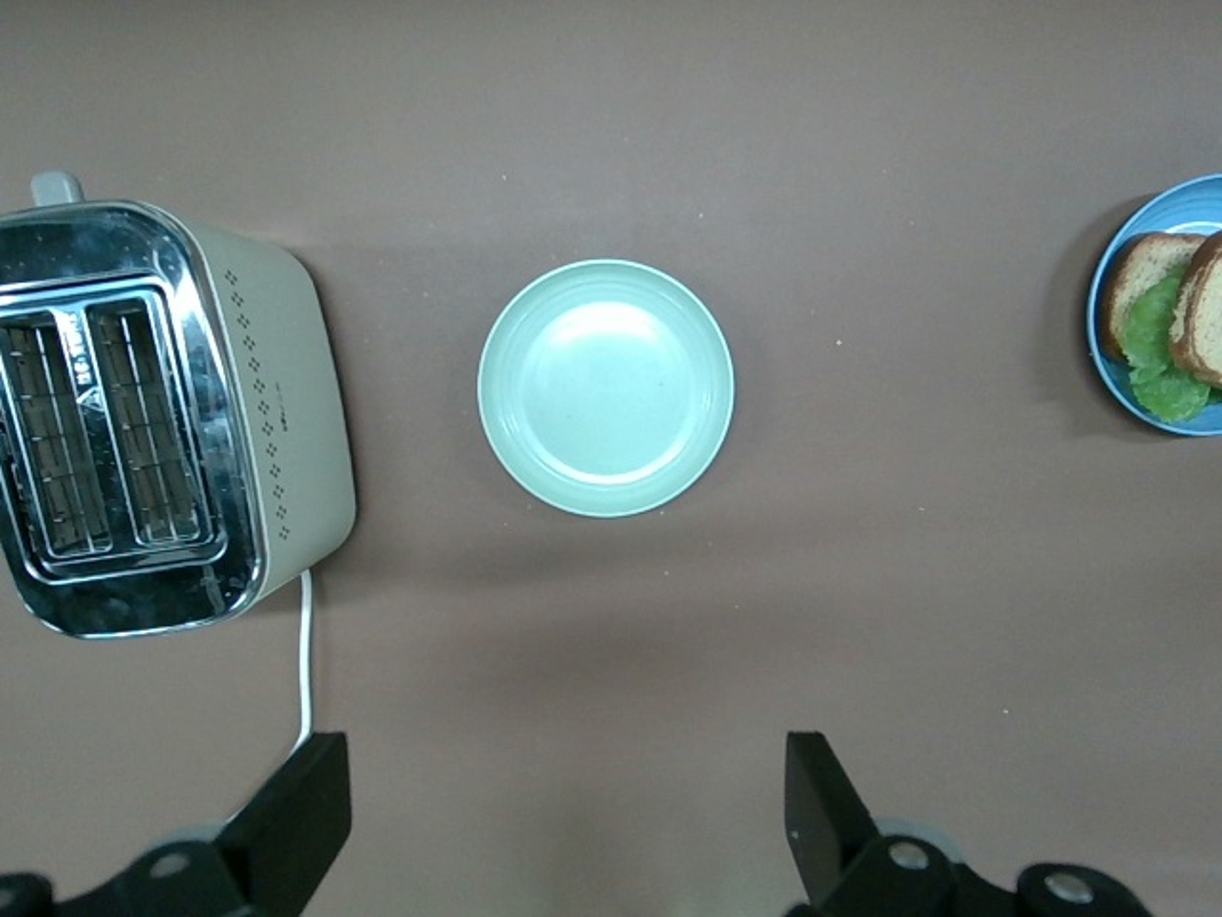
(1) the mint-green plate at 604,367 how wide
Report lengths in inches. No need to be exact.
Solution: 8 inches
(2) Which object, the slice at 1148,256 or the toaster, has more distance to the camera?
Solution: The slice
